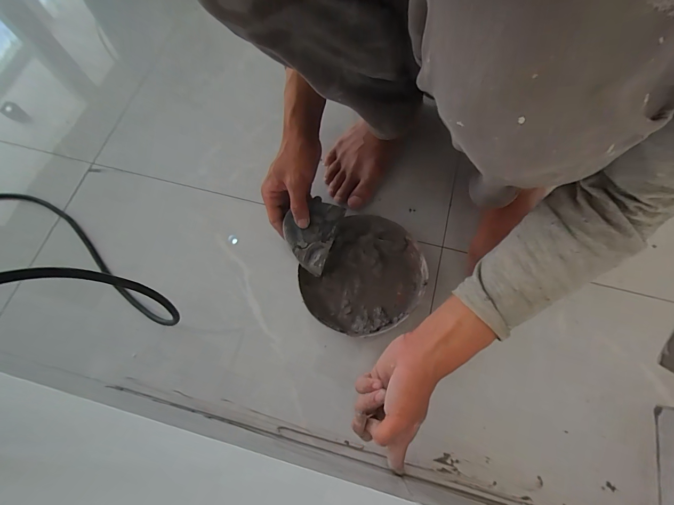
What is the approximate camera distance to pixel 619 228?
27.3cm

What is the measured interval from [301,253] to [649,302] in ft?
1.613

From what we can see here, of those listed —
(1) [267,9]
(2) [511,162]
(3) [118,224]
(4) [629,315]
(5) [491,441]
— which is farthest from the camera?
(3) [118,224]

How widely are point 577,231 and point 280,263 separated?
36.5 centimetres

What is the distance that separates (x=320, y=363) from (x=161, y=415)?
0.210 meters

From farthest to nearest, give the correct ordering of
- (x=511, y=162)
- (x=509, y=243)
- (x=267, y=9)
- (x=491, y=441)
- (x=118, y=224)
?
(x=118, y=224), (x=491, y=441), (x=509, y=243), (x=267, y=9), (x=511, y=162)

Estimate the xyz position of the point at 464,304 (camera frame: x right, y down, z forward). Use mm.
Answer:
(128, 53, 336)

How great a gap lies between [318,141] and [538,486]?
0.509 metres

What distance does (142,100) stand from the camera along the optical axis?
24.18 inches

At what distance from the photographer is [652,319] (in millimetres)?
459

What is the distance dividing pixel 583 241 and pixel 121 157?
0.656 meters

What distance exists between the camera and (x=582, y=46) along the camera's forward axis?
11.4 centimetres

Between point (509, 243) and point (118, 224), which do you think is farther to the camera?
point (118, 224)

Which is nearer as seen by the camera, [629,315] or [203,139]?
[629,315]

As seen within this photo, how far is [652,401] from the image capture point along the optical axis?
16.71 inches

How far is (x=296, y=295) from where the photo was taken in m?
0.479

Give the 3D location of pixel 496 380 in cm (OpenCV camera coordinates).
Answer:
(21.1, 17.0, 44.0)

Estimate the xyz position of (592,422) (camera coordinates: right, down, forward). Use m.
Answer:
(0.322, 0.215, 0.419)

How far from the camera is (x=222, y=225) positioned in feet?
1.778

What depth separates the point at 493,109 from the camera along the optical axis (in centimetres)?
14.1

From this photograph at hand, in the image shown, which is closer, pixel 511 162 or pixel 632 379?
pixel 511 162

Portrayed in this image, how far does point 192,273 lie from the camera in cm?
51.1
